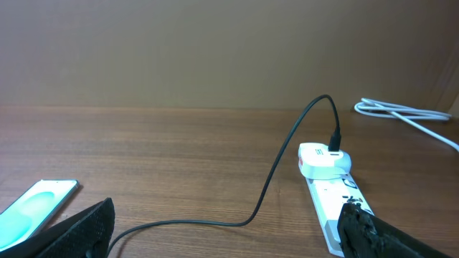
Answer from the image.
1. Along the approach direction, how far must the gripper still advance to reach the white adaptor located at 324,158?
About 211 millimetres.
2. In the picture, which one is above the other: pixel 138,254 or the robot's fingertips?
The robot's fingertips.
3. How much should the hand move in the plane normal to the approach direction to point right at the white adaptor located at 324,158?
137 millimetres to the right, 105 millimetres down.
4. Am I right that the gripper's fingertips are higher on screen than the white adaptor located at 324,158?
No.
